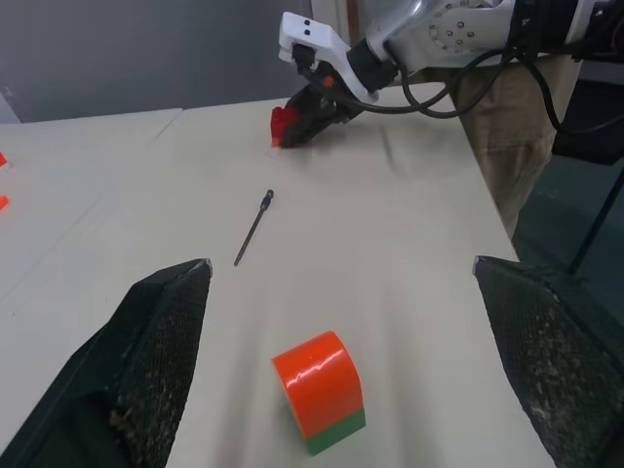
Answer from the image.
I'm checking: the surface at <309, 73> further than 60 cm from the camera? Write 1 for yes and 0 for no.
0
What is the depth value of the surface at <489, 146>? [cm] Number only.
71.9
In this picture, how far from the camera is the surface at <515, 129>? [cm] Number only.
68.3
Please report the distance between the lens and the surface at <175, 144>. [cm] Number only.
49.8
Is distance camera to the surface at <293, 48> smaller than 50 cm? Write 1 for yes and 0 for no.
1
